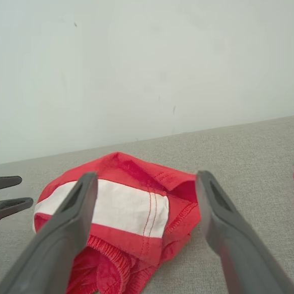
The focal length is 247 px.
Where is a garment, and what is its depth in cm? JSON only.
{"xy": [120, 209], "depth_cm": 20.7}
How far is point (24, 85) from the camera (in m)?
0.634
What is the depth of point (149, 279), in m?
0.232
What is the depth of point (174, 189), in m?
0.225
